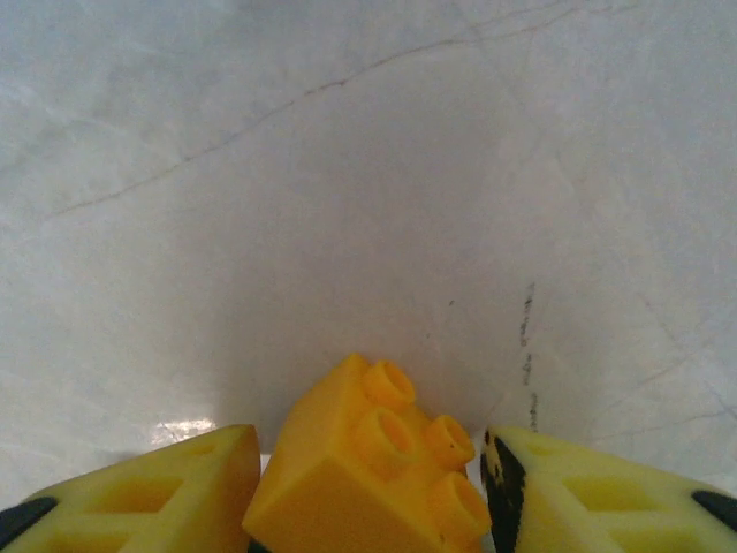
- What's the distance to the spot at pixel [714, 39] from the camera position, in centimeters? Digits only.
= 6.9
- Estimate depth: the spot at pixel [358, 264]. (Unit: centimeters) Digits only.
= 8.4
- Estimate the distance between the camera and the spot at pixel [453, 350]. (Unit: centimeters) Digits only.
= 8.7
- How far would I have to move to get from the spot at pixel [141, 42] to the spot at pixel [453, 350] in a straight line, in centimeters? Digits only.
= 7.8
- From the camera, how far is the spot at pixel [141, 42], in centimeters? Digits only.
= 7.6
- Kindly provide the distance between the spot at pixel [339, 363] and the spot at pixel [358, 264]. (Unit: centimeters) Digits only.
= 2.1
- Quick one: depth of the spot at pixel [339, 363], in centimeters? Digits only.
= 9.0
- Could you tell me how far apart the spot at pixel [714, 39] and the spot at pixel [312, 160] really are, in centimeters? Digits only.
= 6.5
